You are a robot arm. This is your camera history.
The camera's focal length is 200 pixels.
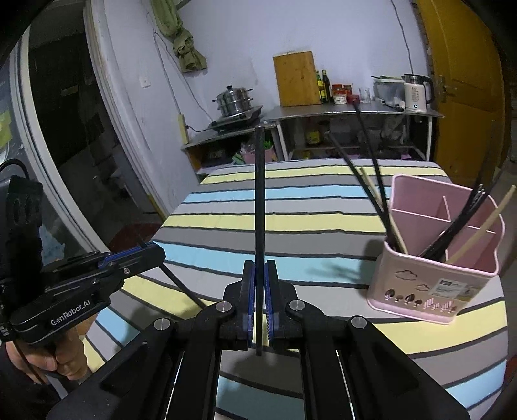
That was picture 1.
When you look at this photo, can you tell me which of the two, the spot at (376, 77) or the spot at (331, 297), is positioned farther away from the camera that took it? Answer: spot at (376, 77)
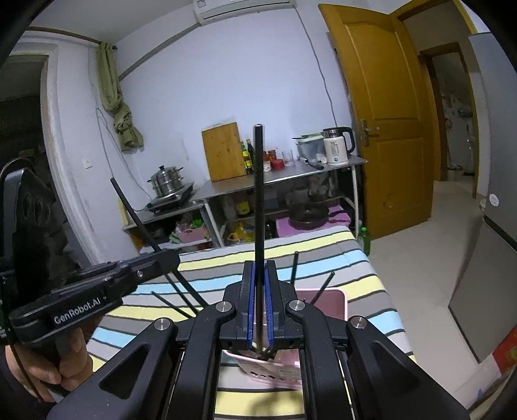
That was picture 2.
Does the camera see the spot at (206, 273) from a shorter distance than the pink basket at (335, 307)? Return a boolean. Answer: False
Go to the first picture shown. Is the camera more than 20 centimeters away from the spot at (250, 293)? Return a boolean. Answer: False
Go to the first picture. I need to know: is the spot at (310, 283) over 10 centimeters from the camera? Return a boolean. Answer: True
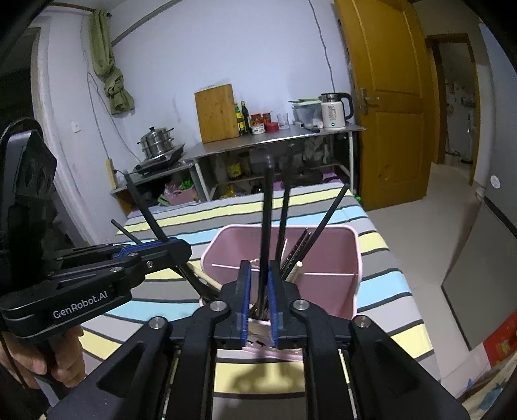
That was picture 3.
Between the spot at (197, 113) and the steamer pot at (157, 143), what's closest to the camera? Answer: steamer pot at (157, 143)
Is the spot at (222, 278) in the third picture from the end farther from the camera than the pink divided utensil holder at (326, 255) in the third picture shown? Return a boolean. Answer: True
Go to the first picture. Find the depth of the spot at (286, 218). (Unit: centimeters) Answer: 39.1
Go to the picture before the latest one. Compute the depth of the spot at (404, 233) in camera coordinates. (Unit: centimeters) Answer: 140.8
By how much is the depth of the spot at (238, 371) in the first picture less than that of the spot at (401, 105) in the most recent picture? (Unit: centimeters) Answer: 80.9
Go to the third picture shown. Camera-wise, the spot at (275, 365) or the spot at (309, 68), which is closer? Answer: spot at (275, 365)
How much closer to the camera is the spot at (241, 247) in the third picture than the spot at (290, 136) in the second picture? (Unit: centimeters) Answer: 126.4
